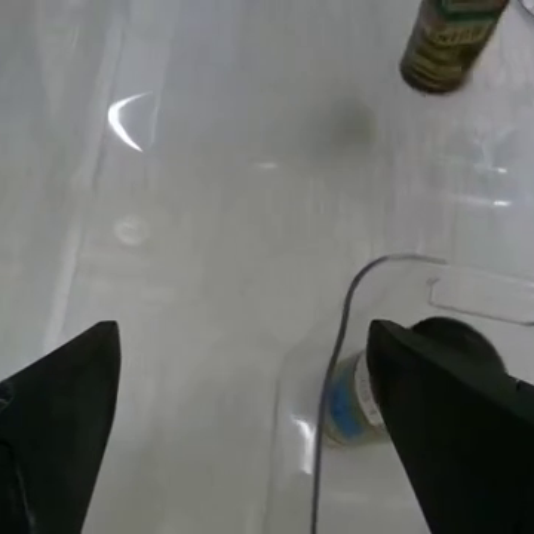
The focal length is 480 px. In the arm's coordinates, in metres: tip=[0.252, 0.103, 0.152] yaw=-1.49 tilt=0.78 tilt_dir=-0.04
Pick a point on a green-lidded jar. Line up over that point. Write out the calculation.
Green-lidded jar: at (454, 28)
Going straight down, the gripper lands at: (190, 421)
Gap right in the image ≈ 0.146 m
Gap up in the image ≈ 0.221 m
Image right, in the arm's axes = (cos(yaw), sin(yaw)) = (cos(-1.49), sin(-1.49)) = (0.081, -0.997)
Image up, in the arm's axes = (-sin(yaw), cos(yaw)) = (0.997, 0.081)
Move = gap right · image right + gap up · image up = 0.146 · (0.081, -0.997) + 0.221 · (0.997, 0.081) = (0.232, -0.128) m
New position = tip + move = (0.252, 0.103) + (0.232, -0.128) = (0.484, -0.025) m
Distance to move = √(0.232² + (-0.128)²) = 0.265 m
Already lined up (within 0.02 m)? 0.265 ≥ 0.02, so no
